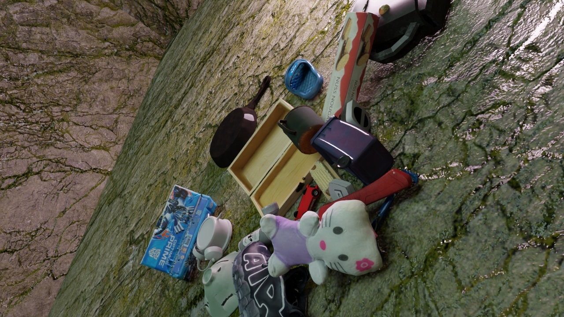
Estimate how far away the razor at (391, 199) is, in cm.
71.4
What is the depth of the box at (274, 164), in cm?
102.7
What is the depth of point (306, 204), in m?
0.876
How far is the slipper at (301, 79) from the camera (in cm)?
116.3
